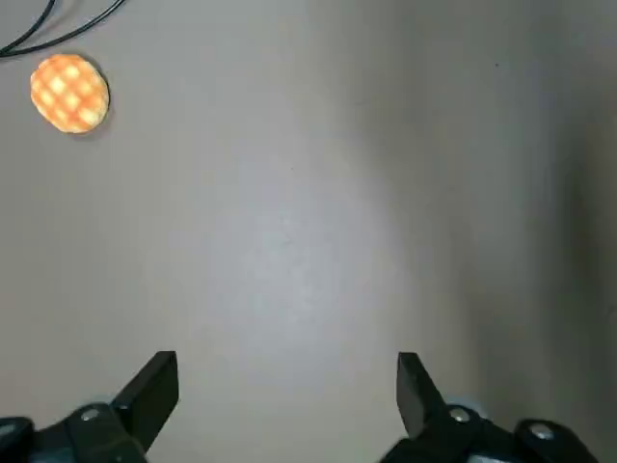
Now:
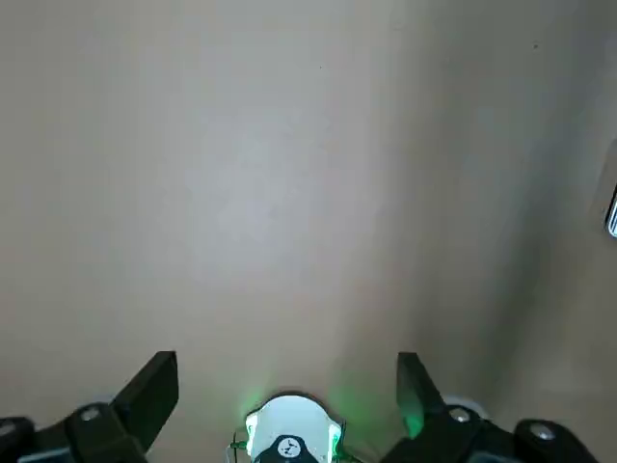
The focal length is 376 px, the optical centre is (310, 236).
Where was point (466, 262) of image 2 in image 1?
[519, 296]
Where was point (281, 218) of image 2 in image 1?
[311, 322]
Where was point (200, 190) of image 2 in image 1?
[223, 325]
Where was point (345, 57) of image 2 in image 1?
[312, 150]
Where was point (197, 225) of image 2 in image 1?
[233, 358]
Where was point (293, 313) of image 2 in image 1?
[361, 409]
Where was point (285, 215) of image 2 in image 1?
[315, 318]
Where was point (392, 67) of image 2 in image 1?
[361, 140]
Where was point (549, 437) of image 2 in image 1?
on the gripper
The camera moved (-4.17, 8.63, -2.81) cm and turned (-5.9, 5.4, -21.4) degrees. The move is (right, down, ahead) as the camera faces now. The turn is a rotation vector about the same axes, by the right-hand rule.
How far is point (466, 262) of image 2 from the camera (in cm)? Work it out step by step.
In image 1: (519, 296)
Lens distortion: small
Corrected for the turn = (519, 296) rotated by (5.9, -5.4, 21.4) degrees = (445, 317)
Parallax in y = 317 - 262 = 55 px
Pixels from centre = 317 - 236 = 81 px
Depth = (focal length * move down - pixels from centre * move ahead) / parallax = (376 * 8.63 - 81 * (-2.81)) / 55 = (3244.88 - (-227.61)) / 55 = 3472.49 / 55 = 63.1 cm
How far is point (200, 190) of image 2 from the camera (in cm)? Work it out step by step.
In image 1: (223, 325)
Lens distortion: small
Corrected for the turn = (223, 325) rotated by (5.9, -5.4, 21.4) degrees = (167, 243)
Parallax in y = 243 - 190 = 53 px
Pixels from centre = 243 - 236 = 7 px
Depth = (focal length * move down - pixels from centre * move ahead) / parallax = (376 * 8.63 - 7 * (-2.81)) / 53 = (3244.88 - (-19.67)) / 53 = 3264.55 / 53 = 61.6 cm
